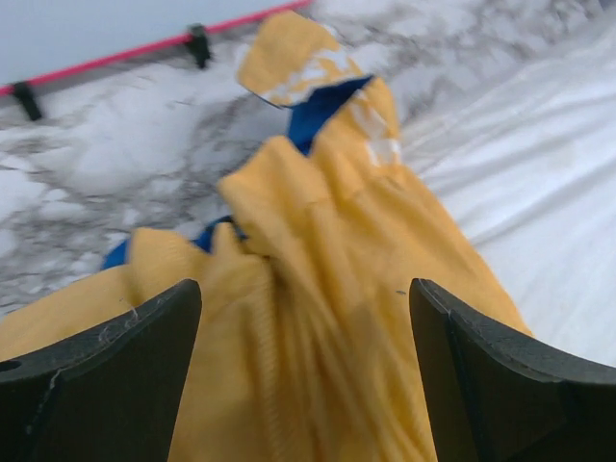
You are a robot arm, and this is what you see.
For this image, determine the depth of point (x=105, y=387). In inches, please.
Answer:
3
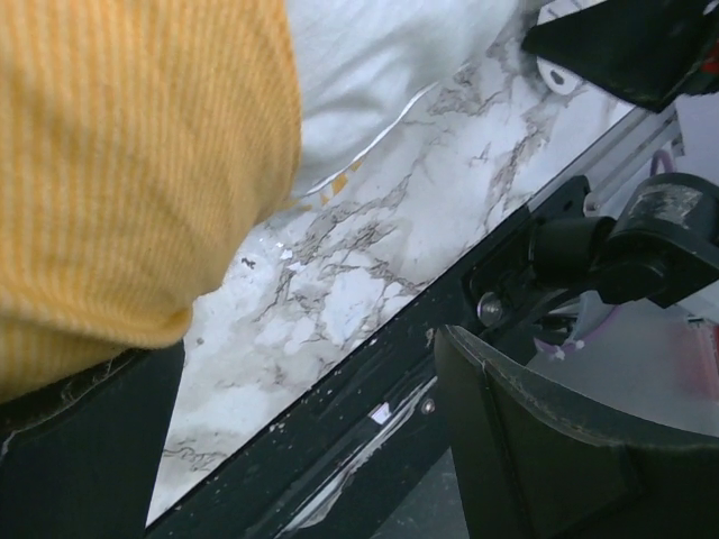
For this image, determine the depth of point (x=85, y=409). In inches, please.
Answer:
3
